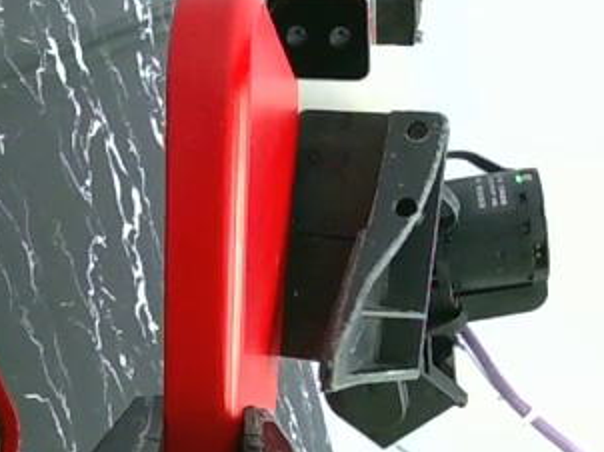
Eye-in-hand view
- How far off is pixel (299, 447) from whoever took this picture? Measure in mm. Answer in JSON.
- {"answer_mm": 832}
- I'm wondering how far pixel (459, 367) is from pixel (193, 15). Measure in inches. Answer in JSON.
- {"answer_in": 13.9}
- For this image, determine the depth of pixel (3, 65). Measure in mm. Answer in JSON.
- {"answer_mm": 447}
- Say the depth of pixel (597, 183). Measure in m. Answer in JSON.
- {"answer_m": 0.896}
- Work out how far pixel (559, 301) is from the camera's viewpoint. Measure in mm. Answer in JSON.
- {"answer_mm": 915}
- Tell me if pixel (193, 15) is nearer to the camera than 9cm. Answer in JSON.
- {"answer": false}
